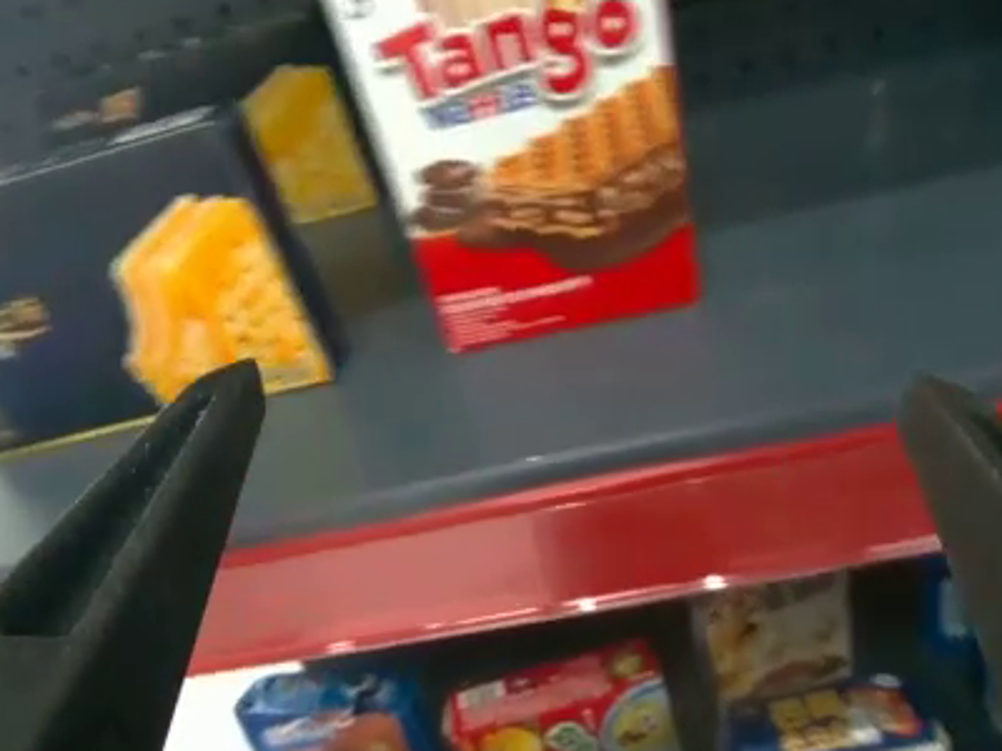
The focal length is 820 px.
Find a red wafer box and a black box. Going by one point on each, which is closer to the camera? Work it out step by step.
Red wafer box: pixel (529, 146), depth ≈ 26.6 cm
Black box: pixel (91, 281), depth ≈ 29.7 cm
Compare the depths: 26.6 < 29.7
Answer: red wafer box
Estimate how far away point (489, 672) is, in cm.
60.6
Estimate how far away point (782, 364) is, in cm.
26.9
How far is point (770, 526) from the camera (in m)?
0.247
